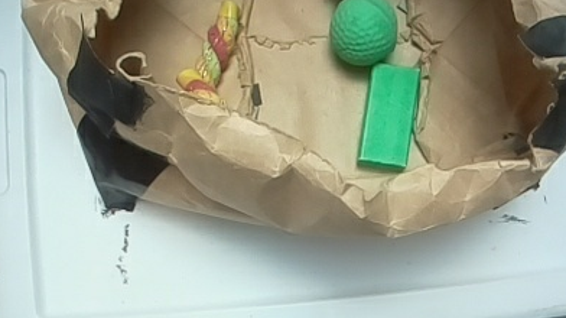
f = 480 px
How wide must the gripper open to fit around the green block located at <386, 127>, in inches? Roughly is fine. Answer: 1
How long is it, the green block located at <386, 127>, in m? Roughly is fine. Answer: 0.06
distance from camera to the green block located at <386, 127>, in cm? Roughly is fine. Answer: 29
